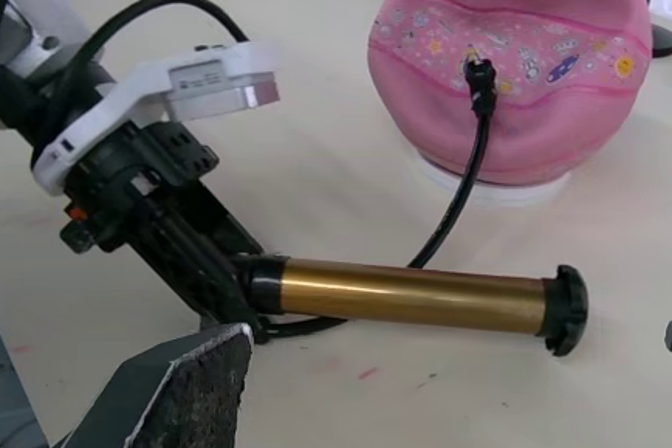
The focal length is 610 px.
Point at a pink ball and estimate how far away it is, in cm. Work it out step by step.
Location: (552, 6)
Opposite edges: (369, 61), (648, 61)
Apparent size = 648 - 369 = 279 px
Physical size ≈ 16.9 cm
Distance from the camera = focal length × physical size / apparent size = 610 × 16.9 / 279 = 36.9 cm
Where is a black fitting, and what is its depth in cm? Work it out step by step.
Location: (565, 293)
Opposite edges: (560, 356), (568, 265)
Apparent size = √((568 - 560)² + (356 - 265)²) = 91 px
Physical size ≈ 4.6 cm
Distance from the camera = focal length × physical size / apparent size = 610 × 4.6 / 91 = 30.8 cm
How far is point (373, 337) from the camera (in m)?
0.304
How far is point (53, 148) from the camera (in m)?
0.243
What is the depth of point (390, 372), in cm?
28.7
